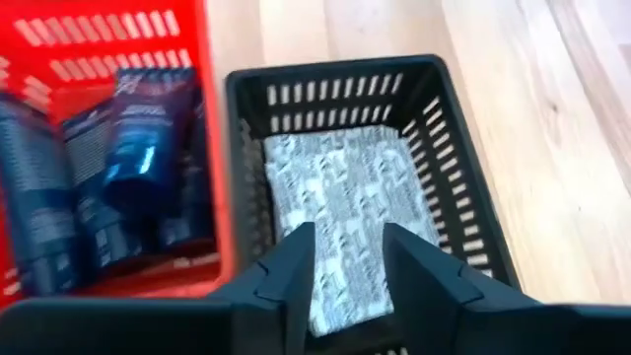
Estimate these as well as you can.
alignment offset from the gripper axis to the red basket located at column 73, row 39 = Left 143 millimetres and up 69 millimetres.
fingertip plane to the red basket located at column 73, row 39 = 89 millimetres.
